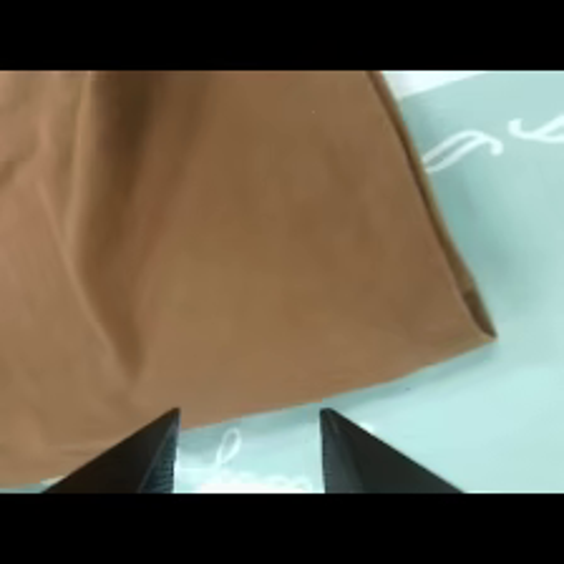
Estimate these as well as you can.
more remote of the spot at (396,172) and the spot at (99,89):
The spot at (99,89)
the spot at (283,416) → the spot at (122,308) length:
99 millimeters
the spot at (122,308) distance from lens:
291 millimeters
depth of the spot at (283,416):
255 millimeters
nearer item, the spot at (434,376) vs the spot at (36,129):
The spot at (434,376)
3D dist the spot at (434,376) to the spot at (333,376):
41 millimeters
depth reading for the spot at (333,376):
231 millimeters
